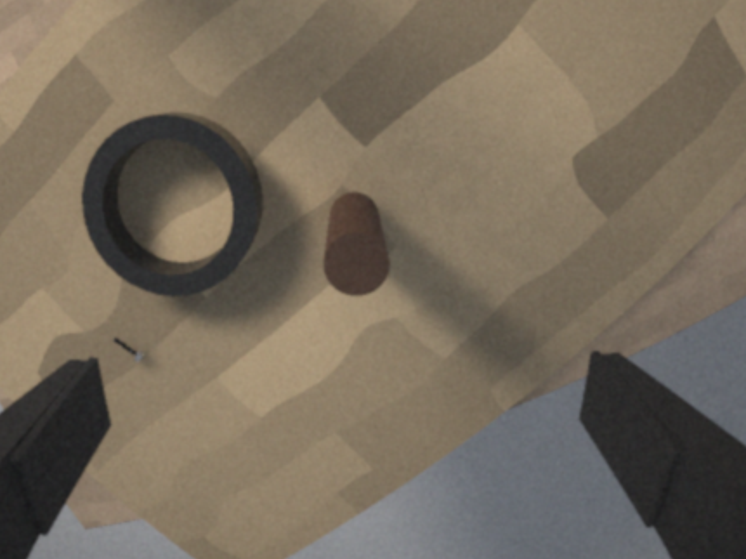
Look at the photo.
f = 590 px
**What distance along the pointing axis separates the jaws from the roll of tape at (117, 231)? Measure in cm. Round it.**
Around 22 centimeters.

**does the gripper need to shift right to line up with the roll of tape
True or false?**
False.

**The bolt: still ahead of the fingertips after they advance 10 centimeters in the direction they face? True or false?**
True.

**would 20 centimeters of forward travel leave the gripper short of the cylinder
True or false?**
False.

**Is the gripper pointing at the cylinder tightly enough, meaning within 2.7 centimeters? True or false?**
True.

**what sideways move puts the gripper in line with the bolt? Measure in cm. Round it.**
Left by 13 centimeters.

